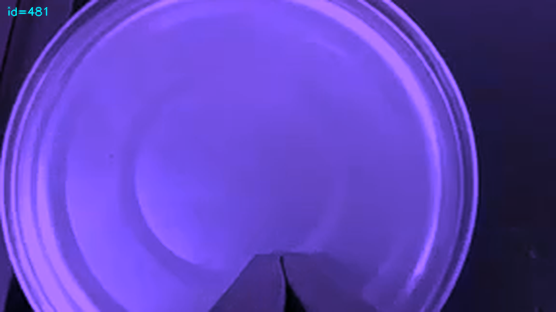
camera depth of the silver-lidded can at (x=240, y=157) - 4 in
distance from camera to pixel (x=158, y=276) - 4 in
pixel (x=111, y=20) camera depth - 4 in
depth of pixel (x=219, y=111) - 4 in
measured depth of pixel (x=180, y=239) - 4 in
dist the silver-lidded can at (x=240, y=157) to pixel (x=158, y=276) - 1 in
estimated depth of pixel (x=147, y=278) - 4 in
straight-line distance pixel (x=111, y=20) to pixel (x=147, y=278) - 2 in
